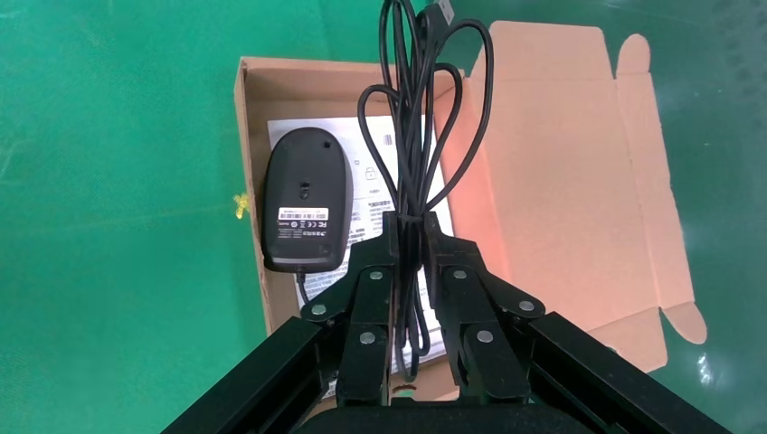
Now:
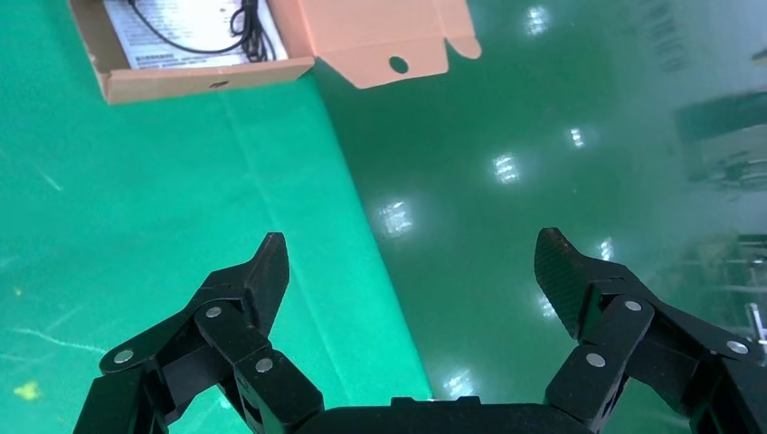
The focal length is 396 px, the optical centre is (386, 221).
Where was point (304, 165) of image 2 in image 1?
out of view
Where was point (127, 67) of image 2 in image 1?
hidden
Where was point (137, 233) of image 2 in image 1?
out of view
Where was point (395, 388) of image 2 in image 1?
out of view
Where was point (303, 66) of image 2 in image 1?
hidden
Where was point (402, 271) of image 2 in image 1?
out of view
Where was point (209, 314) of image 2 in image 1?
on the gripper
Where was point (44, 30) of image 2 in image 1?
[231, 343]
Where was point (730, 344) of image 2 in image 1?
on the gripper
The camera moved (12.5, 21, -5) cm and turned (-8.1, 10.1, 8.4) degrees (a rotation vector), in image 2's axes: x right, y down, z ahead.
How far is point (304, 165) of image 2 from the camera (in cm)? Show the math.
Match in image 1: out of view, so can't triangulate
Estimated depth ≈ 41.6 cm
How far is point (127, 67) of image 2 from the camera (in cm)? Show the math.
Match in image 1: hidden, so can't triangulate
Estimated depth ≈ 32.8 cm
